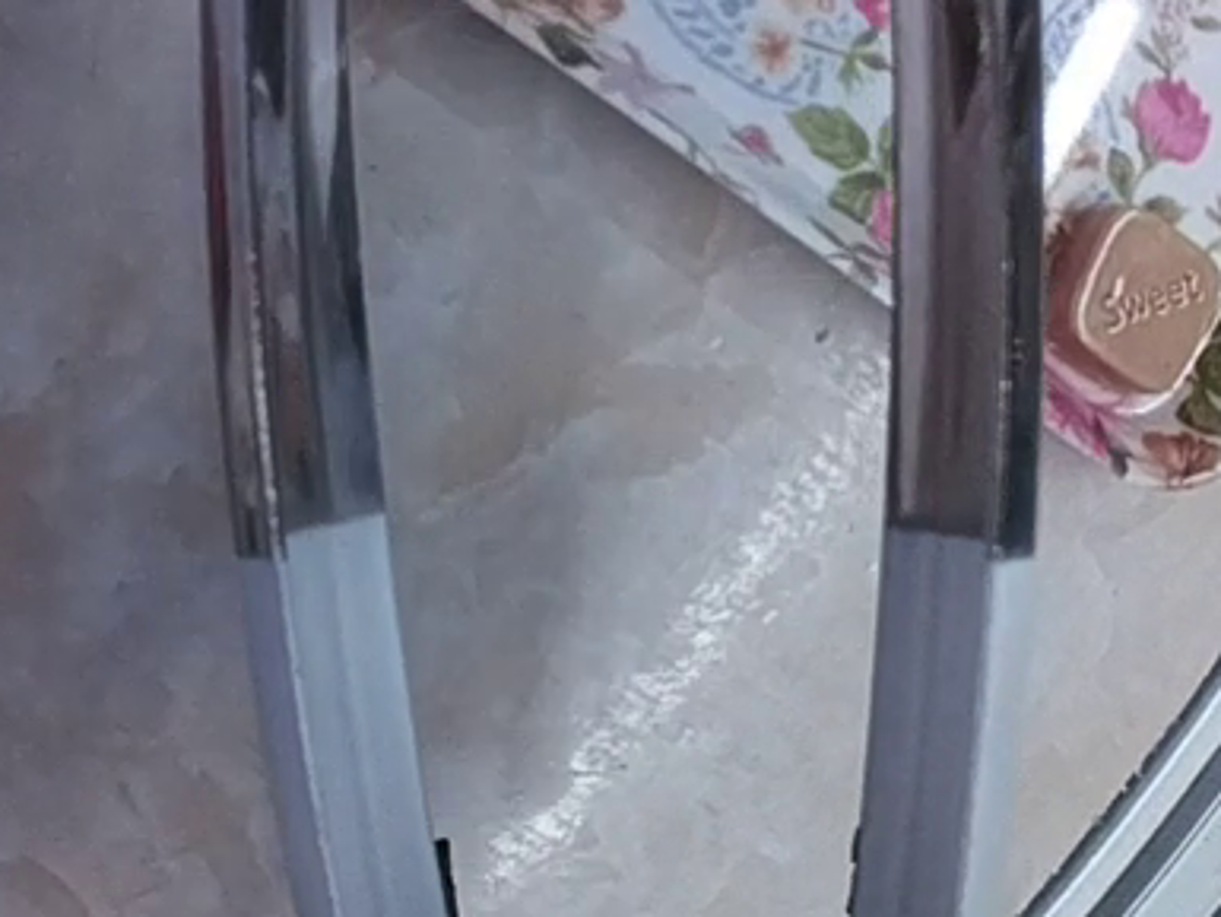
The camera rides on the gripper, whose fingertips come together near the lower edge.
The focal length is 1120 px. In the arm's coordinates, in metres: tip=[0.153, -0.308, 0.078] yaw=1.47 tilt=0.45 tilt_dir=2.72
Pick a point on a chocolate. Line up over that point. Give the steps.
Chocolate: pixel (1133, 283)
Spot straight below the gripper: (581, 657)
Gap right in the image ≈ 0.084 m
Gap up in the image ≈ 0.054 m
Image right, in the arm's axes = (cos(yaw), sin(yaw)) = (cos(1.47), sin(1.47)) = (0.101, 0.995)
Image up, in the arm's axes = (-sin(yaw), cos(yaw)) = (-0.995, 0.101)
Move = gap right × image right + gap up × image up = 0.084 × (0.101, 0.995) + 0.054 × (-0.995, 0.101) = (-0.045, 0.089) m
Goal = tip + move = (0.153, -0.308) + (-0.045, 0.089) = (0.108, -0.219) m
Length of the move = √((-0.045)² + 0.089²) = 0.100 m
Lined up before the move (within 0.02 m)? 0.100 ≥ 0.02, so no
